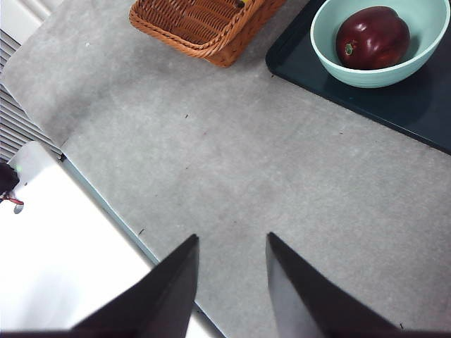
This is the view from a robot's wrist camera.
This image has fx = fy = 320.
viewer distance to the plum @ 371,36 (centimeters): 30
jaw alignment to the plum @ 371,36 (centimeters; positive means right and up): [13, 8]
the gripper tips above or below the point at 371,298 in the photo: above
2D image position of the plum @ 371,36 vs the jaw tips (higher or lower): higher
